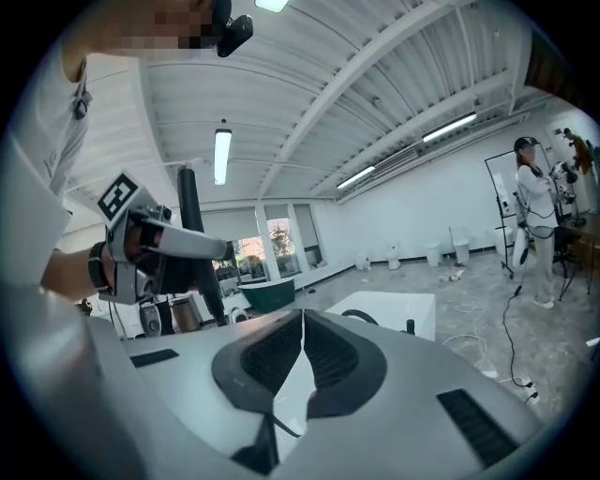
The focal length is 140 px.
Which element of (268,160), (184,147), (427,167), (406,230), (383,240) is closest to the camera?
(184,147)

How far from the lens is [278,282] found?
9.988 feet

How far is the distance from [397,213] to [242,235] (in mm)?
4370

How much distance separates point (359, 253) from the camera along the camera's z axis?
4.60 metres

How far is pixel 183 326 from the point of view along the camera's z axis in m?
2.01

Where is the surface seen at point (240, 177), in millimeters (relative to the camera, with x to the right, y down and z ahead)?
(-1313, -1359, 2683)

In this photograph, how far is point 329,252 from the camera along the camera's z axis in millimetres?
4678

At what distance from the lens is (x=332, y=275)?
180.53 inches

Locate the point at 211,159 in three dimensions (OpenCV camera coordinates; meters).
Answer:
(-1.477, -1.332, 1.863)

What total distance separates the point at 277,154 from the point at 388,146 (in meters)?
2.43

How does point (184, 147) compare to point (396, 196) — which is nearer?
point (184, 147)

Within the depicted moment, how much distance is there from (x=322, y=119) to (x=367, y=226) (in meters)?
3.67

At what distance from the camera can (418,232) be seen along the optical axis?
10.624ft

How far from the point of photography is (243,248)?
3486mm

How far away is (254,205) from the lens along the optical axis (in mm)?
3701

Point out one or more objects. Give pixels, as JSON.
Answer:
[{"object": "person", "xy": [532, 220]}]

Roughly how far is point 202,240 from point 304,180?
382.4 centimetres

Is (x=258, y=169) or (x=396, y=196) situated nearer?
(x=258, y=169)
